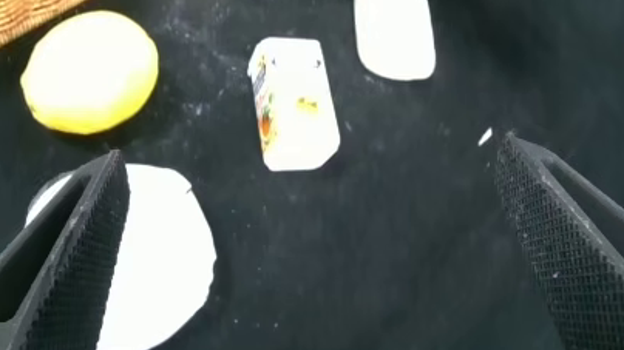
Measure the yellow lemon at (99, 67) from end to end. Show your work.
True size ≈ 7.9 cm
Edge pixels: (27, 104), (153, 41)
Size in pixels = √((153 - 27)² + (104 - 41)²) = 141 px
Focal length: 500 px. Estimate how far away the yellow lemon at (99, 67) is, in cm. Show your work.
Depth = focal length × true size / size in pixels = 500 × 7.9 / 141 = 28.0 cm
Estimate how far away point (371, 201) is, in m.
0.352
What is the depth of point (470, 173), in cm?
38.6
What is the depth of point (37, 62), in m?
0.270
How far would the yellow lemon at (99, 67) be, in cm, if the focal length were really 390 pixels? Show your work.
Depth = focal length × true size / size in pixels = 390 × 7.9 / 141 = 21.9 cm
